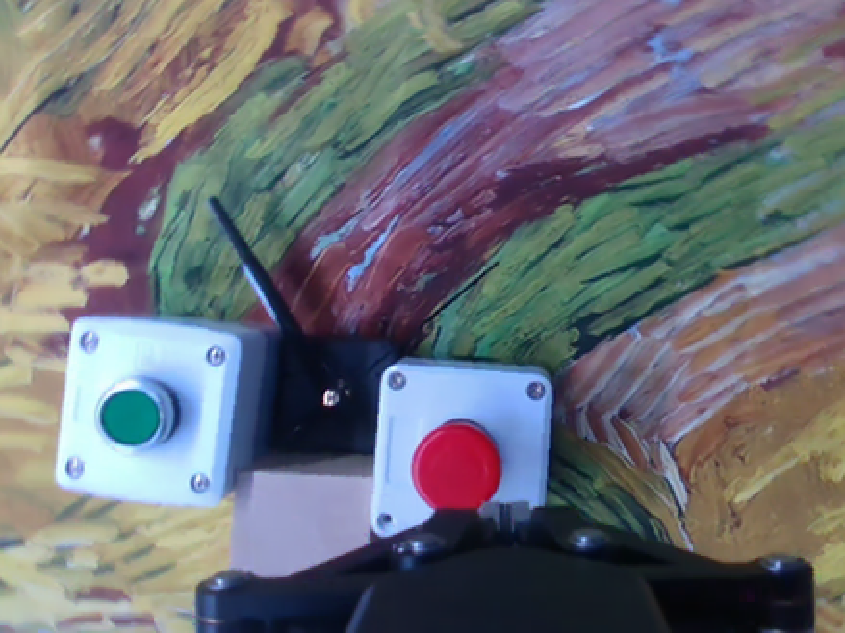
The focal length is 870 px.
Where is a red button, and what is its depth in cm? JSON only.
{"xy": [455, 464], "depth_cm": 32.7}
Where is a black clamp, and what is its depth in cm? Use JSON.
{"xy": [328, 395], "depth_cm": 39.7}
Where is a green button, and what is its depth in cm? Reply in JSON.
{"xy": [131, 414], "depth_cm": 34.3}
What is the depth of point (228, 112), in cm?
42.7
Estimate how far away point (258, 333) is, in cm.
38.4
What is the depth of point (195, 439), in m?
0.354
